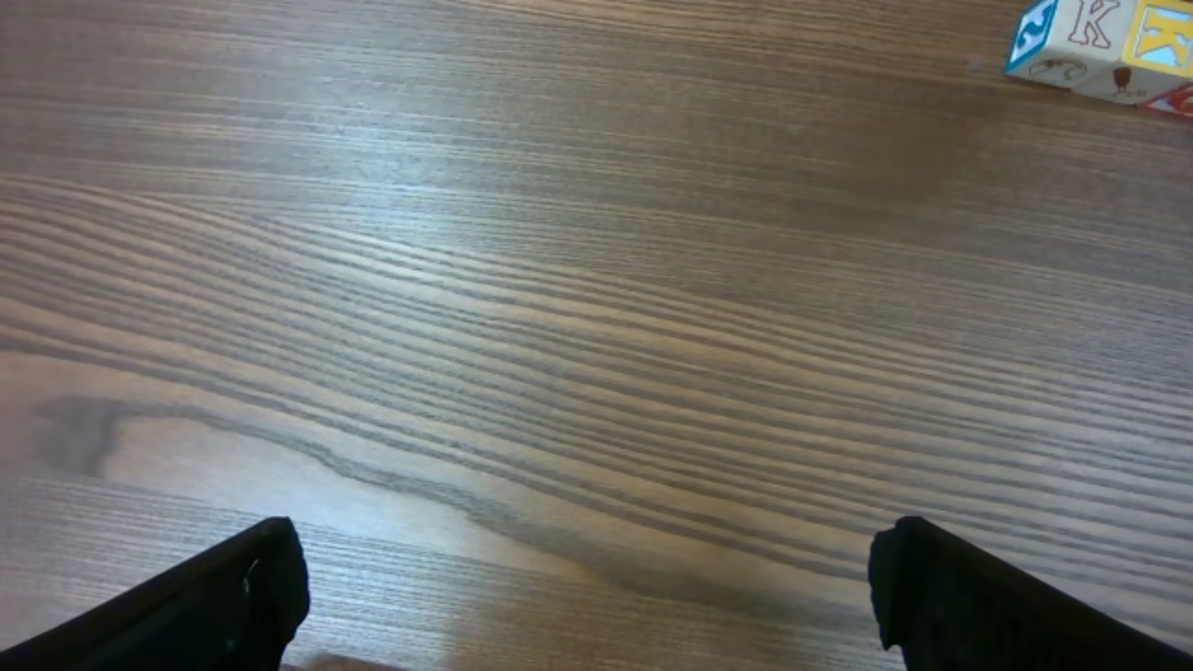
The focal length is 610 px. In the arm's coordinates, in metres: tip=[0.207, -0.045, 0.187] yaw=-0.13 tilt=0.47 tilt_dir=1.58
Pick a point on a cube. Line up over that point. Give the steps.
Cube: at (1070, 36)
Going straight down, the gripper lands at: (623, 411)
Error right in the picture ≈ 0.185 m
Error up in the picture ≈ 0.163 m
Picture right, in the arm's axes = (cos(yaw), sin(yaw)) = (cos(-0.13), sin(-0.13)) = (0.992, -0.130)
Picture up, in the arm's axes = (-sin(yaw), cos(yaw)) = (0.130, 0.992)
Move = error right × picture right + error up × picture up = 0.185 × (0.992, -0.130) + 0.163 × (0.130, 0.992) = (0.205, 0.138) m
Goal = tip + move = (0.207, -0.045) + (0.205, 0.138) = (0.412, 0.093) m
Length of the move = √(0.205² + 0.138²) = 0.247 m
Already lined up (within 0.02 m)? 0.247 ≥ 0.02, so no
